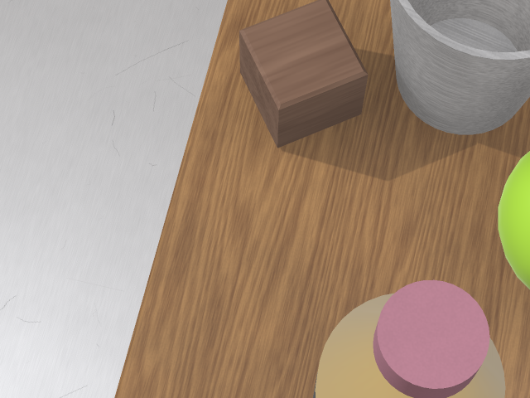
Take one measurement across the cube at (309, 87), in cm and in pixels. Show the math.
True size ≈ 5.3 cm
Opposite edges: (280, 15), (326, 127)
Size in the image = √((326 − 280)² + (127 − 15)²) = 121 px
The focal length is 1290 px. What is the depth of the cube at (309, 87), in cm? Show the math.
Distance = focal length × true size / size in the image = 1290 × 5.3 / 121 = 56.5 cm
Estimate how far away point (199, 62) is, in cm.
138.3
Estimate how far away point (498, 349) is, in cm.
51.9
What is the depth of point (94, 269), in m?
1.29
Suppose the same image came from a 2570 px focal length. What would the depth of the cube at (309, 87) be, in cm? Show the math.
Distance = focal length × true size / size in the image = 2570 × 5.3 / 121 = 112.6 cm
